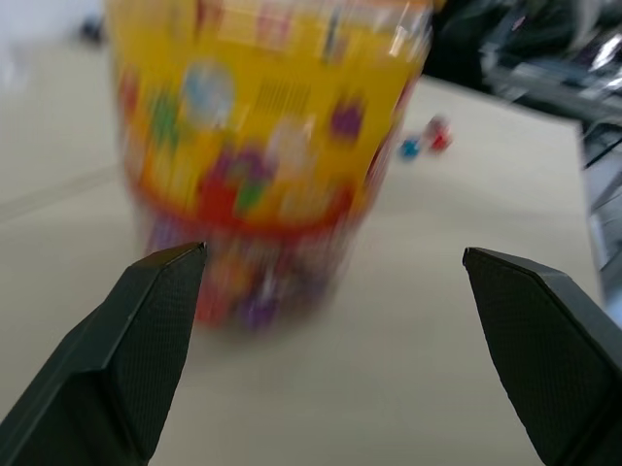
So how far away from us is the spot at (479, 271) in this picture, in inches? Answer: Looks like 3.7 inches.
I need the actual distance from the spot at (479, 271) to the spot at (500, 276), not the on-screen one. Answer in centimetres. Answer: approx 1.0 centimetres
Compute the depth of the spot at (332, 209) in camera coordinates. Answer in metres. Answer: About 0.163 metres.
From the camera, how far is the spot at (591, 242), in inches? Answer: Looks like 14.0 inches.
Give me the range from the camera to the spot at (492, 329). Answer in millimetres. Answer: About 87 millimetres from the camera.
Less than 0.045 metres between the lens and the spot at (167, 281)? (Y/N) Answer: N
